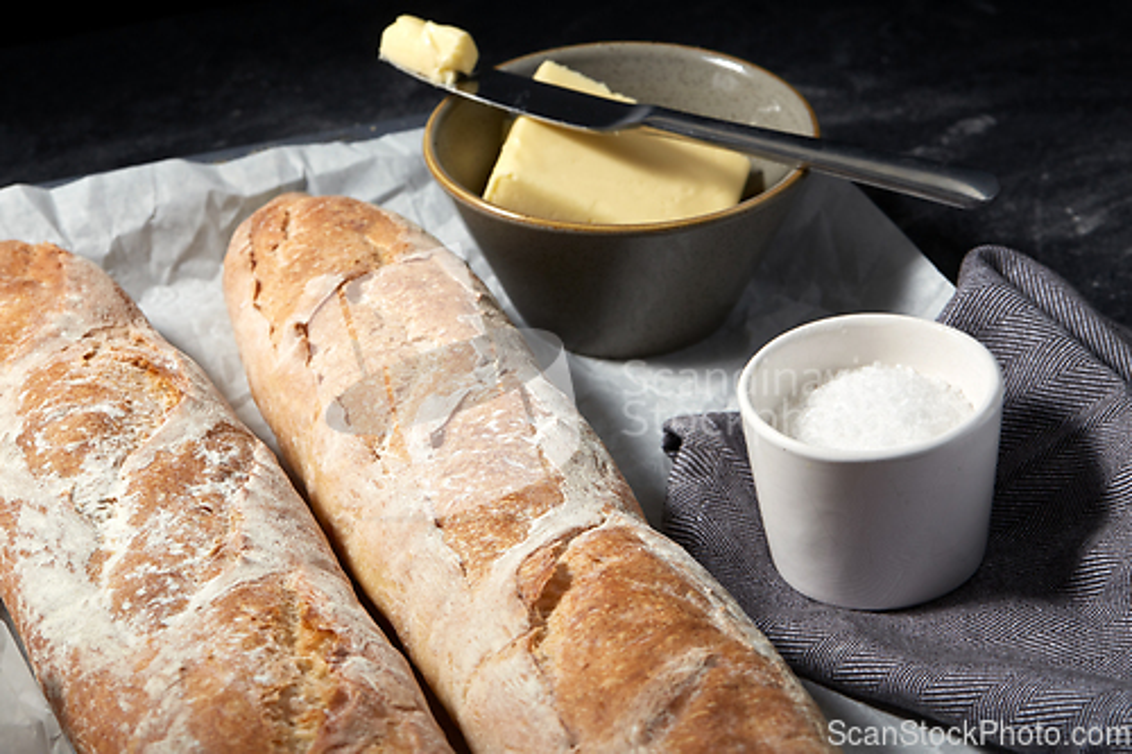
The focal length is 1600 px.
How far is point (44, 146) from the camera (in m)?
0.678
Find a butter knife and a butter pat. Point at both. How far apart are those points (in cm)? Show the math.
Butter knife: pixel (723, 136), depth ≈ 50.0 cm
Butter pat: pixel (610, 170), depth ≈ 51.1 cm
Difference across the image ≈ 3.6 cm
Depth difference = 51.1 − 50.0 = 1.1 cm
Total distance = √(difference across the image² + depth difference²) = √(3.6² + 1.1²) = 3.8 cm
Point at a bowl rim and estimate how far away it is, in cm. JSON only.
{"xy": [605, 227], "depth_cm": 49.3}
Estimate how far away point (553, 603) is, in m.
0.405
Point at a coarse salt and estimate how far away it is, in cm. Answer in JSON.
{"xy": [875, 408], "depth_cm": 41.8}
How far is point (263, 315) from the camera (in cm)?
49.7
